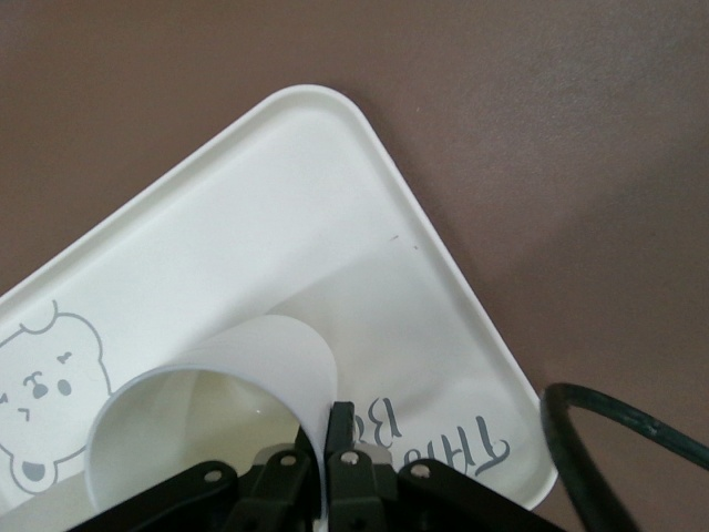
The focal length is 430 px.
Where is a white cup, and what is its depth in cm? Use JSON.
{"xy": [237, 394], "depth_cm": 20.6}
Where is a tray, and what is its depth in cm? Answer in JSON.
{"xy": [291, 216], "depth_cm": 21.1}
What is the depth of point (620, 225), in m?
0.19
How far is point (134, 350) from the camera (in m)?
0.23
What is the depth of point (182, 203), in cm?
22.0
